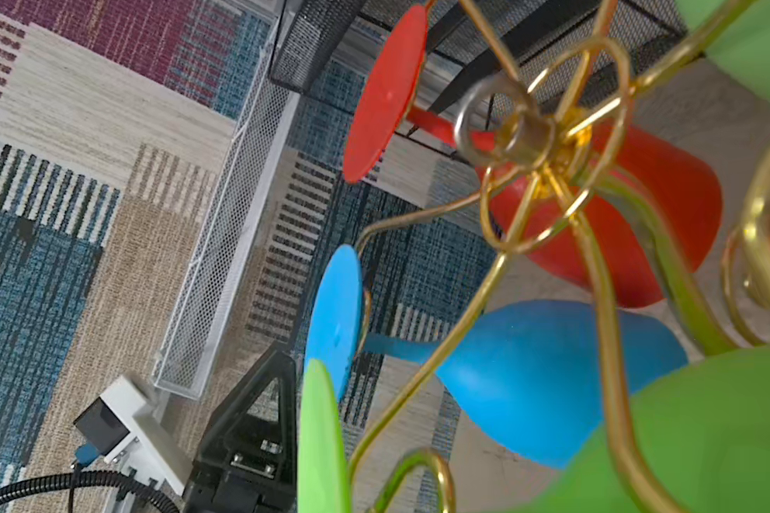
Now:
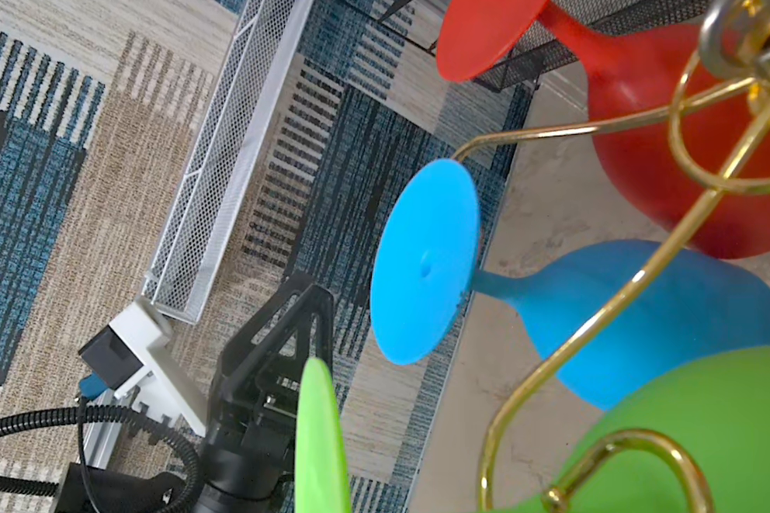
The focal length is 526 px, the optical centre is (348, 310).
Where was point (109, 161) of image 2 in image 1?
[124, 255]
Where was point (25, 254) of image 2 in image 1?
[48, 344]
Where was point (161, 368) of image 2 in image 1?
[146, 434]
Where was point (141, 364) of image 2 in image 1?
[128, 431]
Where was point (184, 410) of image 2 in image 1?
[166, 472]
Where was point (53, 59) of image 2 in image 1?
[75, 173]
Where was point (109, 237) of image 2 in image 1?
[123, 324]
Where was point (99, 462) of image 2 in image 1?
out of view
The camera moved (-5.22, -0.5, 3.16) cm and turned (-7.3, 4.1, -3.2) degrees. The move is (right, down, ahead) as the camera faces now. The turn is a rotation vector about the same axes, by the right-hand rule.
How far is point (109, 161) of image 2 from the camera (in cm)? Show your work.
Match in image 1: (124, 255)
Lens distortion: small, but non-square pixels can throw off triangulation
Depth by eye ≈ 58.6 cm
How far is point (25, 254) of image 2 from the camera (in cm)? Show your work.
Match in image 1: (48, 344)
Lens distortion: small
Corrected for the turn = (48, 344) rotated by (7.3, -4.1, 3.2) degrees = (-4, 258)
Disparity in x = -4 - 25 = -29 px
Pixels from centre = -4 - 348 = -352 px
Depth = (focal length × move right - pixels from centre × move ahead) / disparity = (526 × (-5.22) - (-352) × 3.16) / (-29) = (-2745.72 - (-1112.32)) / (-29) = -1633.4 / (-29) = 56.3 cm
